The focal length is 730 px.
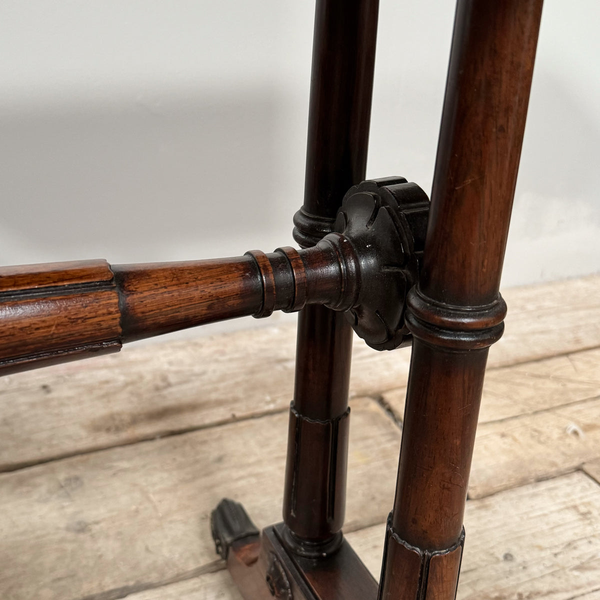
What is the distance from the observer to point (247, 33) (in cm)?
118

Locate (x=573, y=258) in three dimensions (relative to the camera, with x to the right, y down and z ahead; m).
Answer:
(0.62, -0.09, 1.66)

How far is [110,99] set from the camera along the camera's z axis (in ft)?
3.73

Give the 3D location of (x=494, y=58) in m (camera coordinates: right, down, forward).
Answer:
(0.11, -0.14, 0.42)

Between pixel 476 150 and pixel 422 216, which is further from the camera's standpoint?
pixel 422 216

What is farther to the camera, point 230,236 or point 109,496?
point 230,236

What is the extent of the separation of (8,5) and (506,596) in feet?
3.28

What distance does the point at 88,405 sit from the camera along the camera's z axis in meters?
1.09

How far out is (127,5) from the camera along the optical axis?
1.09 m

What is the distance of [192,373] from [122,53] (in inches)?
20.2

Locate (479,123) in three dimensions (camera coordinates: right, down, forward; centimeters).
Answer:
(11, -10, 43)

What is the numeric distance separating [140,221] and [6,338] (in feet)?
2.71

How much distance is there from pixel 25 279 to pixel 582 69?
1364 mm

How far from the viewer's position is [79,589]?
79cm

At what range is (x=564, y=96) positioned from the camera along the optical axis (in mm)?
1512

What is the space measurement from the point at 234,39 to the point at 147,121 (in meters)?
0.19

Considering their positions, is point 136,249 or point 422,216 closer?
point 422,216

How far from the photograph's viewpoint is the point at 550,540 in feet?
2.87

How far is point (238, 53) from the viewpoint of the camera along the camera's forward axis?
46.6 inches

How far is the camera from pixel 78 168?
45.7 inches

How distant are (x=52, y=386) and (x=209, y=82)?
545 mm

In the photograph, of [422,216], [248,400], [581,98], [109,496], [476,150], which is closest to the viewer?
[476,150]

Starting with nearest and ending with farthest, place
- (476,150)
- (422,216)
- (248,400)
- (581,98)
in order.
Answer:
1. (476,150)
2. (422,216)
3. (248,400)
4. (581,98)
